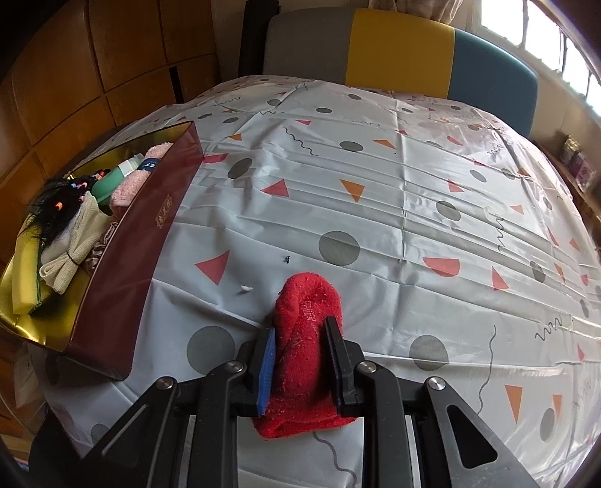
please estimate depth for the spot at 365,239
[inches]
Around 6.9 in.

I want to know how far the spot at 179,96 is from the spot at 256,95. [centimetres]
It comes to 86.4 cm.

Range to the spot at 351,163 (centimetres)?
Depth: 24.1 cm.

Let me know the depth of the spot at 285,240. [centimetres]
Looks like 17.3 cm.

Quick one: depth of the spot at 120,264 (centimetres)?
Estimated at 11.4 cm.

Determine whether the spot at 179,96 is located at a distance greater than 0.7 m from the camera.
yes

